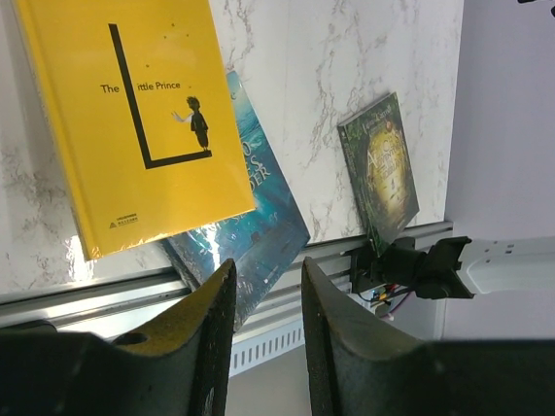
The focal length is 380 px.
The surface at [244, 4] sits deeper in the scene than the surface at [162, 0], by three inches.
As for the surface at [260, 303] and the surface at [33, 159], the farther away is the surface at [260, 303].
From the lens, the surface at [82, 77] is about ten inches away.
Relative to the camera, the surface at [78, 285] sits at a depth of twelve inches.
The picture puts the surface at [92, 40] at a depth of eleven inches.
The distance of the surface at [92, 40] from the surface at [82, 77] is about one inch.
